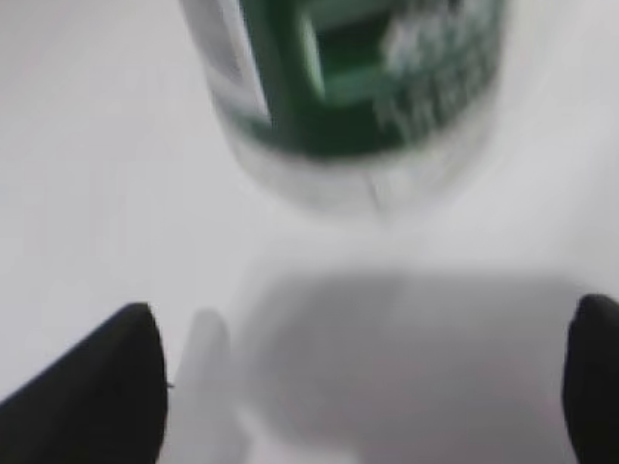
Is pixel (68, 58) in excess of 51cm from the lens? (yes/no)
No
